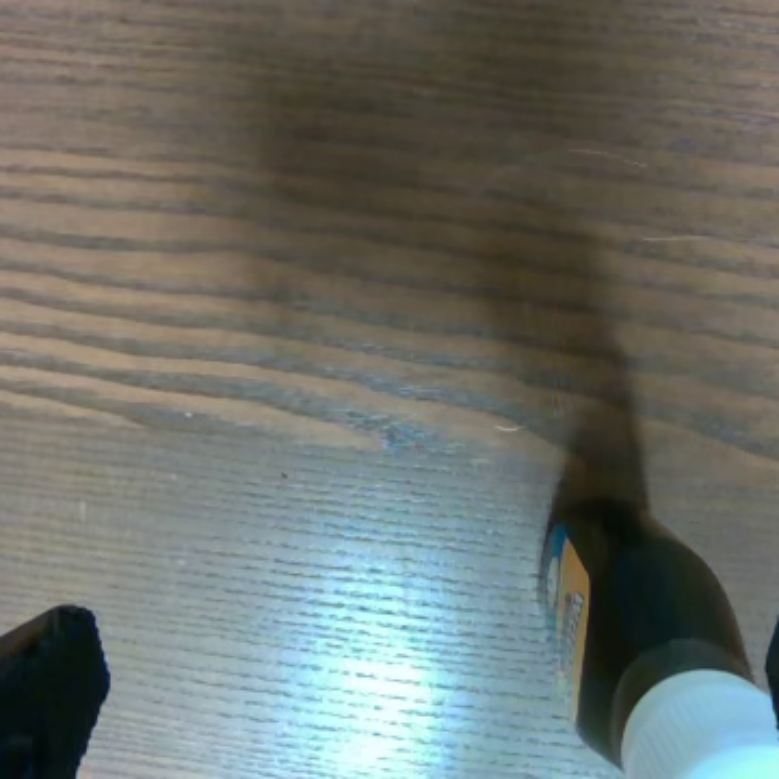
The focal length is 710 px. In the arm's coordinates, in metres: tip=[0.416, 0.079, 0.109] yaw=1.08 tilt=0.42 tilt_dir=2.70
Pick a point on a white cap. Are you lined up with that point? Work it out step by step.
White cap: at (700, 728)
Where the gripper would land: (423, 485)
Offset right in the image ≈ 0.043 m
Offset up in the image ≈ -0.017 m
Image right, in the arm's axes = (cos(yaw), sin(yaw)) = (cos(1.08), sin(1.08)) = (0.471, 0.882)
Image up, in the arm's axes = (-sin(yaw), cos(yaw)) = (-0.882, 0.471)
Move = offset right × image right + offset up × image up = 0.043 × (0.471, 0.882) + (-0.017) × (-0.882, 0.471) = (0.035, 0.030) m
New position = tip + move = (0.416, 0.079) + (0.035, 0.030) = (0.451, 0.109) m
Length of the move = √(0.035² + 0.030²) = 0.046 m
Lined up (within 0.02 m)? 0.046 ≥ 0.02, so no
